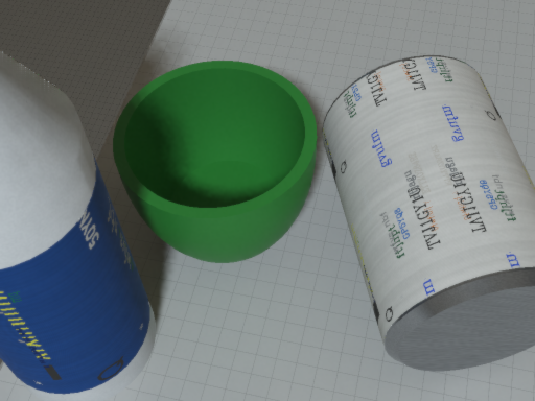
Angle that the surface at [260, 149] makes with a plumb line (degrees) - 22 deg
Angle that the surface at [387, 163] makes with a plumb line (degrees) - 54 deg
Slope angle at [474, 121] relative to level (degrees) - 23 deg
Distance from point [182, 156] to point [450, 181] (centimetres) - 13.5 cm
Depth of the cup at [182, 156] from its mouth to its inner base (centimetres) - 5.1 cm
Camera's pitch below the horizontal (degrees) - 55 deg
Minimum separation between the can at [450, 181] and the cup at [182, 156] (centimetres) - 0.7 cm
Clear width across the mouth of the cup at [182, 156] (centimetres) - 7.3 cm
